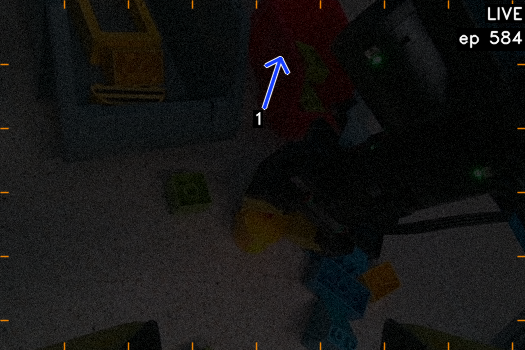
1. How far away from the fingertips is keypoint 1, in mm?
370 millimeters
